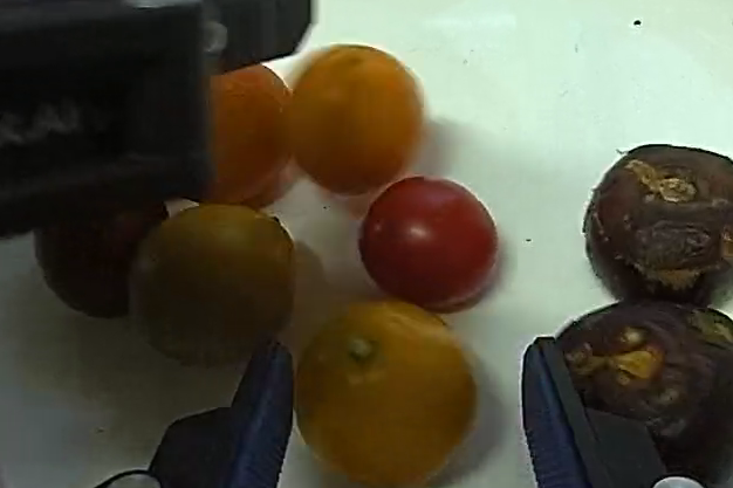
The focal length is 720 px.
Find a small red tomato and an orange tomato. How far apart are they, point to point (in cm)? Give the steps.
Small red tomato: at (427, 235), depth ≈ 15.7 cm
Orange tomato: at (356, 119), depth ≈ 16.8 cm
Gap in the image plane ≈ 3.1 cm
Depth gap = 16.8 - 15.7 = 1.1 cm
Distance = √(gap in the image plane² + depth gap²) = √(3.1² + 1.1²) = 3.3 cm
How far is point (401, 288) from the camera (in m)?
0.160
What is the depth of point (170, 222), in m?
0.161
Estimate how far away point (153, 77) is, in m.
0.065
